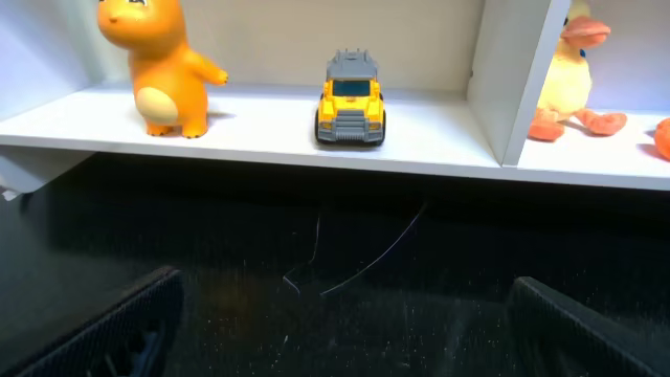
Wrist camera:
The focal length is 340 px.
Measuring horizontal pixel position from the image's left edge, is the yellow duck near (571, 76) nearer to that edge than the yellow toy truck near (351, 100)?
no
Would pulling the yellow duck near (571, 76) toward the yellow toy truck near (351, 100) mean dragging it to the right in the image?
no
